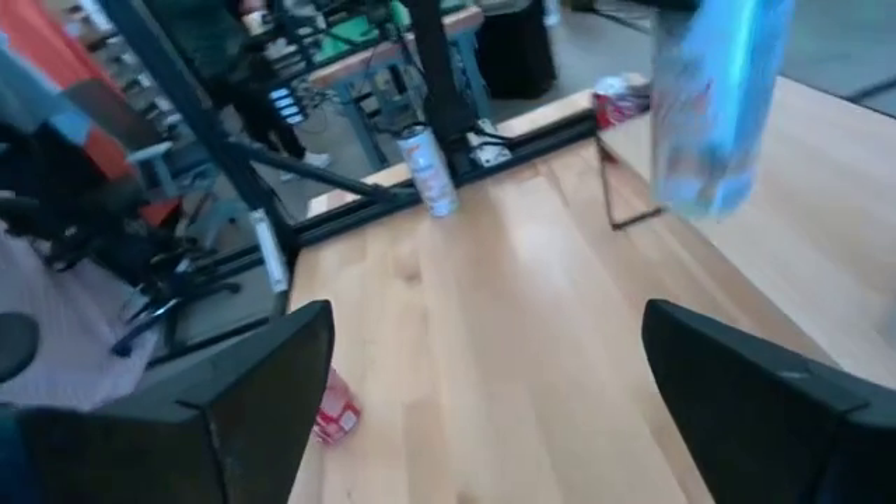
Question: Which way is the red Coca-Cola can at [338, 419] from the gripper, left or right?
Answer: The red Coca-Cola can at [338, 419]? left.

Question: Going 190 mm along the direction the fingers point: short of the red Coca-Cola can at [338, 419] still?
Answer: yes

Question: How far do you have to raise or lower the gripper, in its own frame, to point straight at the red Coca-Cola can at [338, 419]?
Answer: Go 285 mm down.

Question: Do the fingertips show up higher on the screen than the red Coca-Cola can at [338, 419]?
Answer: Yes.

